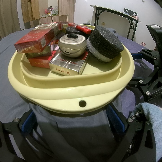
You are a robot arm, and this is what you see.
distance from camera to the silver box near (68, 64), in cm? 11.3 centimeters
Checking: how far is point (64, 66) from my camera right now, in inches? 4.3 inches
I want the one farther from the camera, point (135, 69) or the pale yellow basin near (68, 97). Point (135, 69)
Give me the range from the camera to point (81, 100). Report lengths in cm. 6.9 centimeters
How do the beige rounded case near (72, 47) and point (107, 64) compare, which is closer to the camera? The beige rounded case near (72, 47)
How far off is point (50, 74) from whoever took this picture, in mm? 122 millimeters
